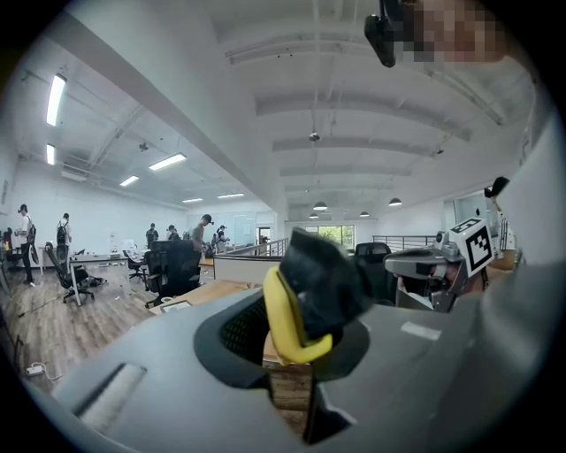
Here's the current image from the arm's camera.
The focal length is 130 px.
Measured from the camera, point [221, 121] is 122.8 cm away.
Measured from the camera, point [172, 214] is 548.5 cm away.
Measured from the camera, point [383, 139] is 298.7 cm away.
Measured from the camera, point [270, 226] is 568.9 cm away.
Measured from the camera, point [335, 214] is 633.6 cm away.
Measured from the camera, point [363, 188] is 569.5 cm away.
